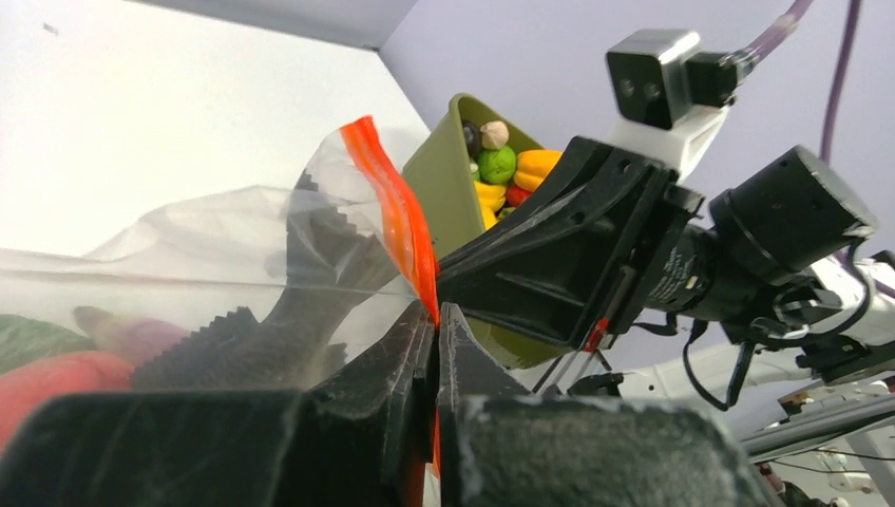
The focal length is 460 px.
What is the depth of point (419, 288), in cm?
14.6
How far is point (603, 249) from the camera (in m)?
0.217
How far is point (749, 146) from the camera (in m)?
0.705
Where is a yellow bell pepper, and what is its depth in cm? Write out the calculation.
Location: (535, 163)
Edge pixels: (517, 185), (544, 150)
Size in pixels = √((544 - 517)² + (185 - 150)²) = 44 px
Physical size ≈ 7.1 cm
Depth = focal length · physical size / size in pixels = 460 · 7.1 / 44 = 74.2 cm
